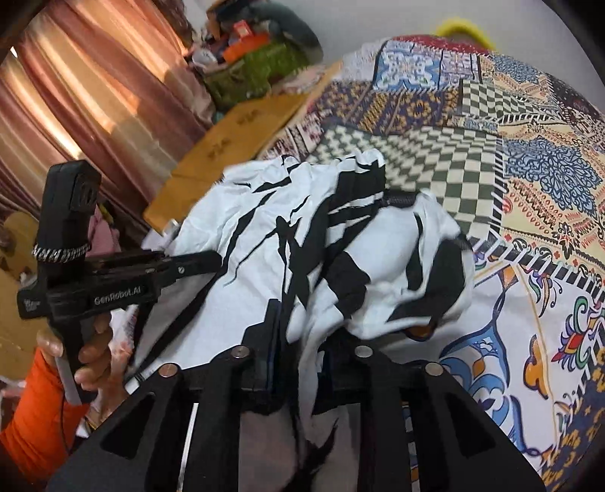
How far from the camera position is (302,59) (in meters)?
1.12

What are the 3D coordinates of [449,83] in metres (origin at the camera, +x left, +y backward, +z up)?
(-0.252, -0.245, 0.277)

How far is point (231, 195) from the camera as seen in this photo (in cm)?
20.8

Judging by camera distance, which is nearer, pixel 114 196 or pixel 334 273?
pixel 334 273

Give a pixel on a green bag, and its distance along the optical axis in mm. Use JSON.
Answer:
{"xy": [249, 72], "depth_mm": 1002}

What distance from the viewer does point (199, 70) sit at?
1.15m

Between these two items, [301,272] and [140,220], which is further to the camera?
[140,220]

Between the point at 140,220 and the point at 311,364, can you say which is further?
the point at 140,220

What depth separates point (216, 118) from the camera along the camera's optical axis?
1368mm

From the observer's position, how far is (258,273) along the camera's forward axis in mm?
149

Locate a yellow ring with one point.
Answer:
[461, 28]

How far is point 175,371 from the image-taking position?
65 mm

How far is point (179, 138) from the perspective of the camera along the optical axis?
49.57 inches

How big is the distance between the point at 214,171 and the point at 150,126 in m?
1.13

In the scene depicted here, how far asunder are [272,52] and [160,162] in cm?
96.4

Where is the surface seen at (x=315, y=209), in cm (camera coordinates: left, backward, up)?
(-1.0, -11.7, 2.1)

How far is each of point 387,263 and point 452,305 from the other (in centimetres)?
4.2

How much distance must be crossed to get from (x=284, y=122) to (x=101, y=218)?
41.90 inches

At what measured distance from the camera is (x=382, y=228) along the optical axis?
11.2cm
